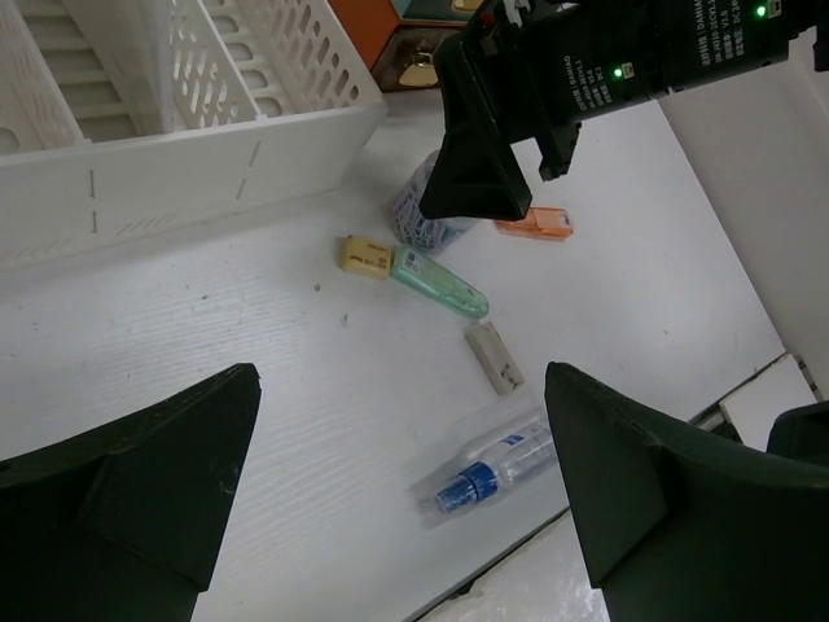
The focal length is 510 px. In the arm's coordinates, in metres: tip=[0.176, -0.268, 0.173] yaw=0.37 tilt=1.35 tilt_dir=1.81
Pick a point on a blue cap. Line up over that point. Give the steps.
Blue cap: pixel (476, 482)
Where the gripper would land: (260, 456)
Gap right in the picture: about 0.129 m
Gap up in the picture: about -0.010 m
Picture right, in the arm's axes = (cos(yaw), sin(yaw)) = (cos(0.37), sin(0.37)) = (0.932, 0.362)
Picture up, in the arm's axes = (-sin(yaw), cos(yaw)) = (-0.362, 0.932)
Move = gap right * picture right + gap up * picture up = 0.129 * (0.932, 0.362) + (-0.010) * (-0.362, 0.932) = (0.124, 0.037) m
New position = tip + move = (0.176, -0.268) + (0.124, 0.037) = (0.300, -0.231) m
Length of the move = sqrt(0.124^2 + 0.037^2) = 0.129 m
Lined up before moving (within 0.02 m)? 0.129 >= 0.02, so no
